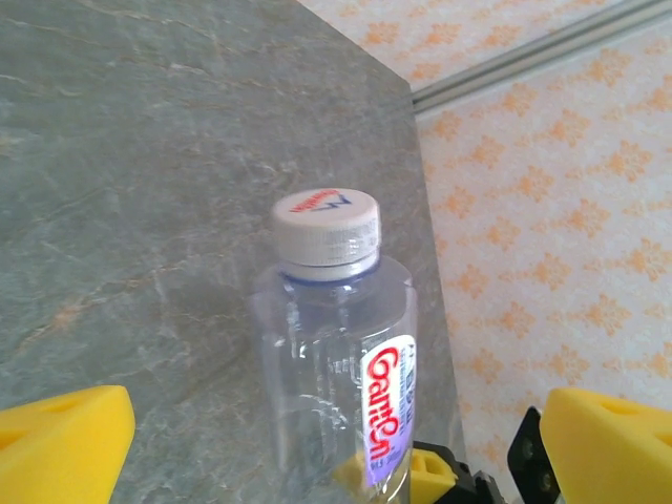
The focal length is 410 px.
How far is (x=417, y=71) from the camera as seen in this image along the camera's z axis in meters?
0.683

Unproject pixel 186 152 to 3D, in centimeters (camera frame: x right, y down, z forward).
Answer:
(-11.4, -7.9, 32.6)

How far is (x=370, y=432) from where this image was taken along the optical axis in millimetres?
140

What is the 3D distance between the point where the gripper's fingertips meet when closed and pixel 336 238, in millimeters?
45

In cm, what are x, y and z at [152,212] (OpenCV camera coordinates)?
(-12.8, -2.9, 29.5)

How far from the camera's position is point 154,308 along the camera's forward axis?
28.5 centimetres

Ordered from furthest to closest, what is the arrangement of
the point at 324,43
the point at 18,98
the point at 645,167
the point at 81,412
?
the point at 645,167
the point at 324,43
the point at 18,98
the point at 81,412

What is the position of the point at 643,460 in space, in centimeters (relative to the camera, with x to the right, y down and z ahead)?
(4.9, 3.3, 6.4)

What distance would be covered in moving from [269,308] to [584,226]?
62.2cm

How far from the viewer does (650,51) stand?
1.847 ft

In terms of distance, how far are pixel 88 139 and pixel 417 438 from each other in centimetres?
49.9

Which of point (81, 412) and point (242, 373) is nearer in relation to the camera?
point (81, 412)

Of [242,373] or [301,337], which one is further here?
[242,373]

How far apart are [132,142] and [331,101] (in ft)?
0.920

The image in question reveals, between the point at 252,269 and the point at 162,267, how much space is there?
0.085m

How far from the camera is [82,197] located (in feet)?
0.848

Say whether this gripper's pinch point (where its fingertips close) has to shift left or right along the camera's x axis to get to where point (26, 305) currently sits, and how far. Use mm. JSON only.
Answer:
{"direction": "left", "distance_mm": 169}

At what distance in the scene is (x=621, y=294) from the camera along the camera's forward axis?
0.575 metres

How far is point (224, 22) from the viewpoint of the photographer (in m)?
0.383

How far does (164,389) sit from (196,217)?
128mm

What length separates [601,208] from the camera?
0.594m

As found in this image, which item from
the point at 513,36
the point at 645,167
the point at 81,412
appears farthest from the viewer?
the point at 513,36

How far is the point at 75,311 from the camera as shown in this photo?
0.245 metres

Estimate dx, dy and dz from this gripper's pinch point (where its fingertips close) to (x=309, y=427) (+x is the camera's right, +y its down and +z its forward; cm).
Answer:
(-0.9, 2.7, 5.1)

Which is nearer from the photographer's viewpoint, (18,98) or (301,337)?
(301,337)

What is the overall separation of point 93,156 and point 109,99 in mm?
46

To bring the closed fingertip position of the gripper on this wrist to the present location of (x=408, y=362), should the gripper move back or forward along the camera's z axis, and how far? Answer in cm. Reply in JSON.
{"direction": "forward", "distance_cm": 4.3}
